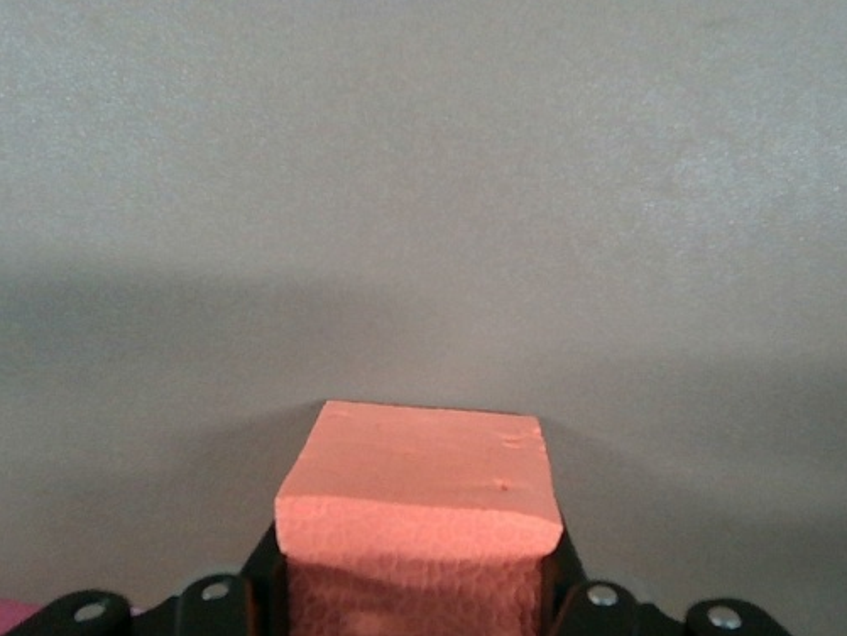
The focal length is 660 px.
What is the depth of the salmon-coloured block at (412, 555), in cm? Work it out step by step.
Physical size ≈ 5.1 cm
Edge pixels: (287, 553), (544, 558)
Apparent size = √((544 - 287)² + (558 - 553)²) = 257 px
Depth = focal length × physical size / apparent size = 660 × 5.1 / 257 = 13.1 cm
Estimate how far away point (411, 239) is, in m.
0.183
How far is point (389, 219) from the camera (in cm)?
18.2
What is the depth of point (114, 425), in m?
0.186
